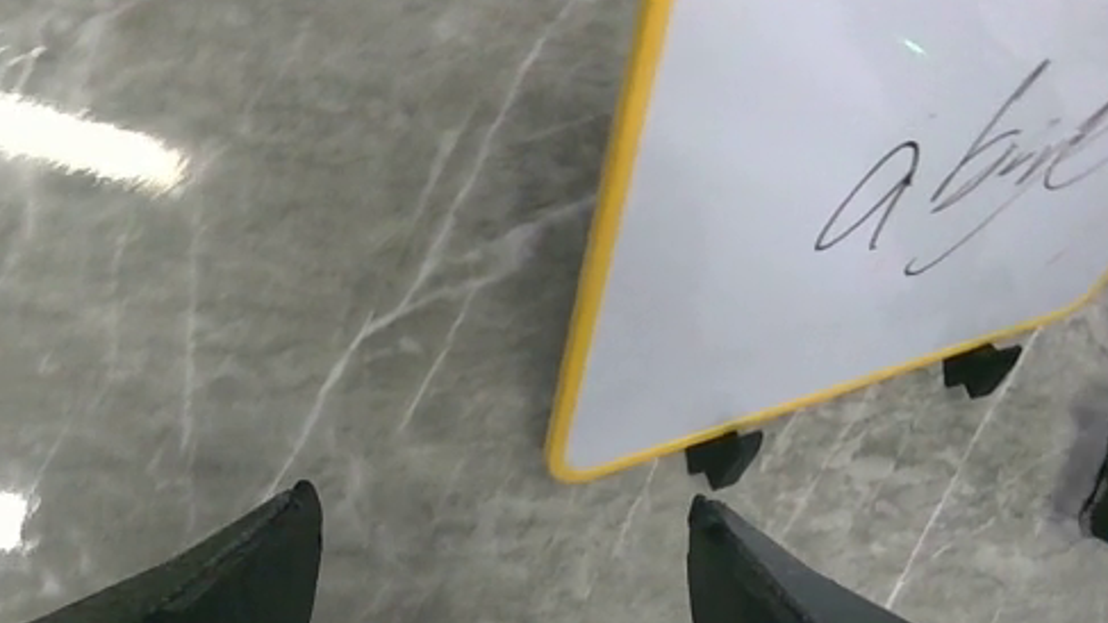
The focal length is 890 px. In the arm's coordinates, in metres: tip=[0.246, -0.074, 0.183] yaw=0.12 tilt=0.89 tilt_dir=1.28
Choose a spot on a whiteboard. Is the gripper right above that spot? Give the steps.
Whiteboard: at (922, 89)
Where the gripper would land: (301, 416)
Gap right in the picture ≈ 0.149 m
Gap up in the picture ≈ 0.098 m
Picture right, in the arm's axes = (cos(yaw), sin(yaw)) = (cos(0.12), sin(0.12)) = (0.993, 0.120)
Picture up, in the arm's axes = (-sin(yaw), cos(yaw)) = (-0.120, 0.993)
Move = gap right × picture right + gap up × picture up = 0.149 × (0.993, 0.120) + 0.098 × (-0.120, 0.993) = (0.136, 0.115) m
Goal = tip + move = (0.246, -0.074) + (0.136, 0.115) = (0.382, 0.041) m
Length of the move = √(0.136² + 0.115²) = 0.178 m
Lined up (within 0.02 m)? 0.178 ≥ 0.02, so no
